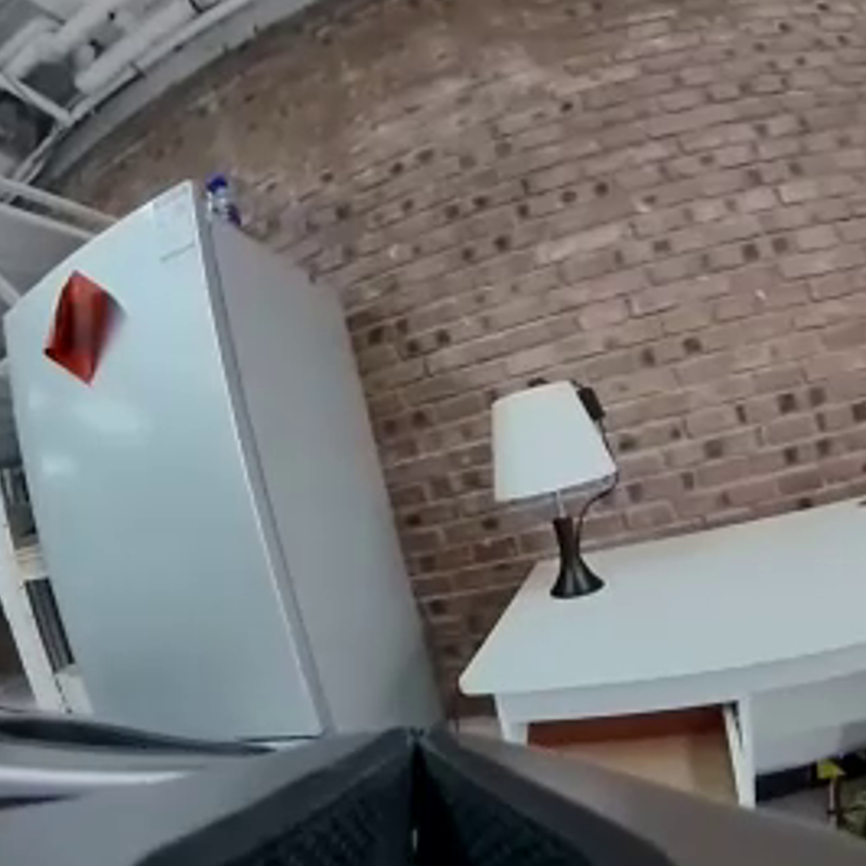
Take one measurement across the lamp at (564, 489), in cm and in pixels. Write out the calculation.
True span ≈ 18.0 cm
Opposite edges: (496, 494), (606, 486)
Span in pixels = √((606 − 496)² + (494 − 486)²) = 110 px
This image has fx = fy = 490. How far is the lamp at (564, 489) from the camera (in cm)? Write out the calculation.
Distance = focal length × true span / span in pixels = 490 × 18.0 / 110 = 80.2 cm
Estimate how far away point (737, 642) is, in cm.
49.6
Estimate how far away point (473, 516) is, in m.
1.187
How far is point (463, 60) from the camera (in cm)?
106.6
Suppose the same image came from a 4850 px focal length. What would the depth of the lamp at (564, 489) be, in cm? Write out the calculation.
Distance = focal length × true span / span in pixels = 4850 × 18.0 / 110 = 793.6 cm
